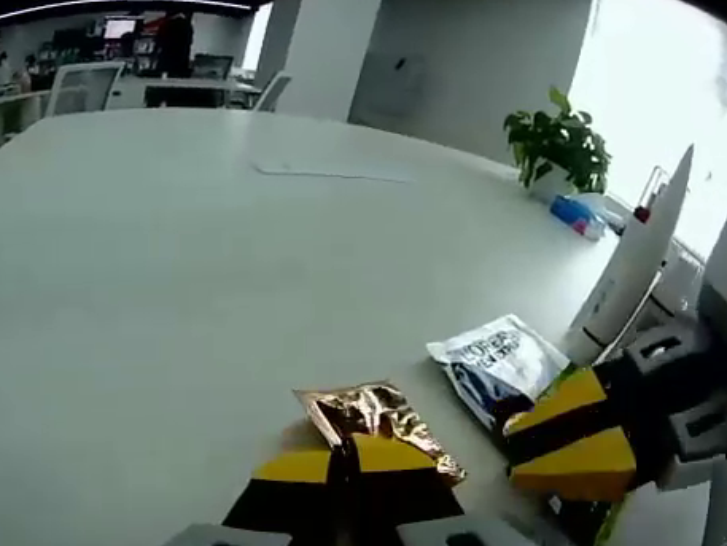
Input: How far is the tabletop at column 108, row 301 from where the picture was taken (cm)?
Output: 14.5 cm
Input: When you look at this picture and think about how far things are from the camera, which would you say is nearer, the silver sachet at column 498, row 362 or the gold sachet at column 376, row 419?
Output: The gold sachet
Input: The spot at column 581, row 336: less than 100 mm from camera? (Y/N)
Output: N
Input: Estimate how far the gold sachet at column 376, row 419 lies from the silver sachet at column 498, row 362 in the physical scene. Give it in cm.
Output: 10.0 cm
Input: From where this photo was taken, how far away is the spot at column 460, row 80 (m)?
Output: 2.603 m
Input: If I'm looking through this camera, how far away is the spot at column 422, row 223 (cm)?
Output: 37.8 cm
